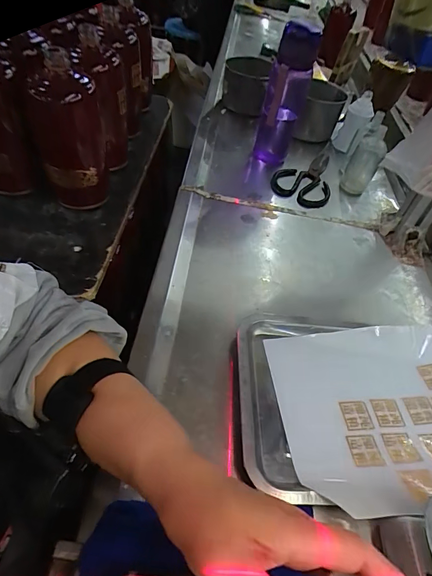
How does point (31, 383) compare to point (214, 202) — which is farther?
point (214, 202)

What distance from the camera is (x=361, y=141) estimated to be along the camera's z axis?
2.121ft

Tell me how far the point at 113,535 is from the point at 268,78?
2.508ft

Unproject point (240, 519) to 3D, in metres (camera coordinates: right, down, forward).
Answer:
(0.013, 0.123, 0.190)

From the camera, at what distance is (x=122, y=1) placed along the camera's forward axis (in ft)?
1.99

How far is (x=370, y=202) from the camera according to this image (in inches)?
26.18

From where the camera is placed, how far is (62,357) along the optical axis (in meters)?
0.28

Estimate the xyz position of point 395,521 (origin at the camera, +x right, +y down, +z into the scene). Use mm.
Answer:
(153, 198, 303)

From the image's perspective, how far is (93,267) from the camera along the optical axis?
440 millimetres

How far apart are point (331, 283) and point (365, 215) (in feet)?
0.62

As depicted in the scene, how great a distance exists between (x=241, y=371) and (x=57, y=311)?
0.20 meters

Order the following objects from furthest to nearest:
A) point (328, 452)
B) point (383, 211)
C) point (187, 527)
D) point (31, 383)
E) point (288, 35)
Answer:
point (383, 211) → point (288, 35) → point (328, 452) → point (31, 383) → point (187, 527)

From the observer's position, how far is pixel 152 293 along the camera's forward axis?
0.46 m

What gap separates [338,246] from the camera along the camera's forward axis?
22.86 inches

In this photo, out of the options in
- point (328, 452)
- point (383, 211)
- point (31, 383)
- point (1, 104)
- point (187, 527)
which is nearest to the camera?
point (187, 527)

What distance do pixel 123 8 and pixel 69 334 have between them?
0.59m

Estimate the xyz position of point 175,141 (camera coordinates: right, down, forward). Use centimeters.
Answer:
(-22.7, -81.3, 198.2)

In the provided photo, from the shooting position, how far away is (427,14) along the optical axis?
0.36m

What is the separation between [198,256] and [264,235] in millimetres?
114

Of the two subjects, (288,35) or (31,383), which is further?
(288,35)

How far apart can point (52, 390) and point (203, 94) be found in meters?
1.61

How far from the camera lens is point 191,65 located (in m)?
1.46

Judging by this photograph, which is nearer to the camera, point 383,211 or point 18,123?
point 18,123
